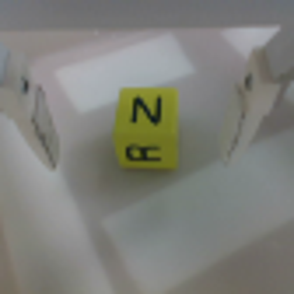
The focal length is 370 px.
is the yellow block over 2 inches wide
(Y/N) N
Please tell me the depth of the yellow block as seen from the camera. 7.5 inches
